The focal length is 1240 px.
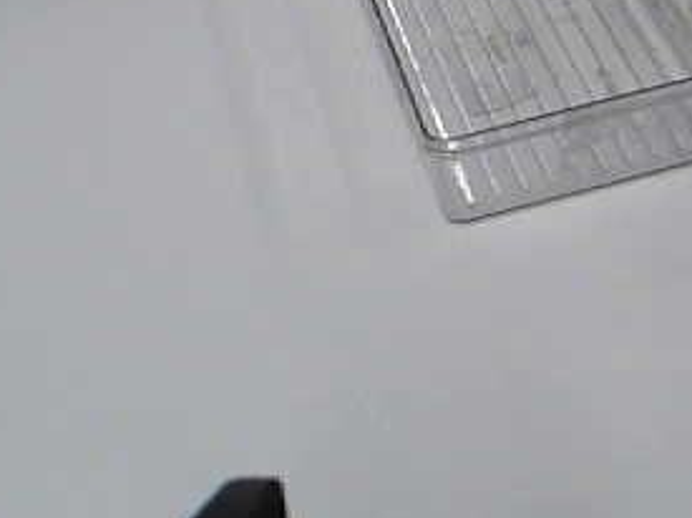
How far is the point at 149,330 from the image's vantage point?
0.461 metres

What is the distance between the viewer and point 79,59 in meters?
0.565

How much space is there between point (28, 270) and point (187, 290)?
63mm

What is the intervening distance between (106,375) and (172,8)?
202 mm

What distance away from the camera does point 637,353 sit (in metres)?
0.426

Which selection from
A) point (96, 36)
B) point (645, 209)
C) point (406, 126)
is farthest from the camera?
point (96, 36)

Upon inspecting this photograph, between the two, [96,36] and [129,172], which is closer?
[129,172]

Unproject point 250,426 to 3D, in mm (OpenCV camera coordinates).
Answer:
(-32, 57, 428)

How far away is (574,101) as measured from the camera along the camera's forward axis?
508 millimetres

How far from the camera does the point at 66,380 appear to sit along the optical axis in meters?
0.451

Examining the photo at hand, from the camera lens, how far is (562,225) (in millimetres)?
468

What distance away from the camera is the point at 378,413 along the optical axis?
1.393ft

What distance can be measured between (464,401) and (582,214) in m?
0.095

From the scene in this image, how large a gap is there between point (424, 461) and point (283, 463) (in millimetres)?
47

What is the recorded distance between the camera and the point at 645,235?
0.459m

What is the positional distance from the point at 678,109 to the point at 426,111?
0.109m

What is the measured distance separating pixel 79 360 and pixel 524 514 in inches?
6.67

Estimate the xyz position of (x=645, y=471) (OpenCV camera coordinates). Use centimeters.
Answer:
(9.7, 6.9, 39.5)

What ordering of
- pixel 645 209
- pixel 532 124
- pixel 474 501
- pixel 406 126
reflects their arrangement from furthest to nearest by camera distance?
pixel 406 126 > pixel 645 209 > pixel 532 124 > pixel 474 501

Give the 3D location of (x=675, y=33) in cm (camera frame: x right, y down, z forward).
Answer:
(14.0, -9.6, 51.6)

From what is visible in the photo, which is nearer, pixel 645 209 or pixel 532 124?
pixel 532 124

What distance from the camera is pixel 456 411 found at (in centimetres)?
42.0

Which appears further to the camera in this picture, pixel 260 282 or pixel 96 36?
pixel 96 36
